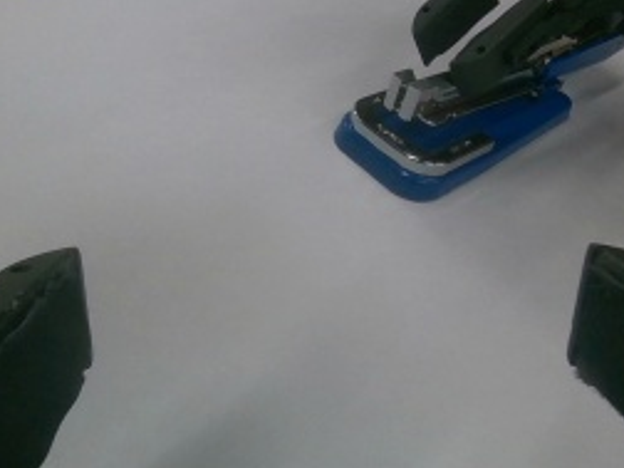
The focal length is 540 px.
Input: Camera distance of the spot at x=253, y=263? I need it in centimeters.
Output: 18.8 cm
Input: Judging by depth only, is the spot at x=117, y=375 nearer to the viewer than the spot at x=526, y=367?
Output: Yes
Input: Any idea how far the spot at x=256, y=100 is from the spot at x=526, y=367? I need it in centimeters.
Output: 16.5 cm
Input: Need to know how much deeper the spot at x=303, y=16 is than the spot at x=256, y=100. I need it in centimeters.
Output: 7.3 cm
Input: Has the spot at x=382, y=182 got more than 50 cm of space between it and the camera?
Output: No
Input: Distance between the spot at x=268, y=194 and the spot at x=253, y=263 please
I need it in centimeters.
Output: 3.7 cm
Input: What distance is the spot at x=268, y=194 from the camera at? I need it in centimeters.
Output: 21.4 cm
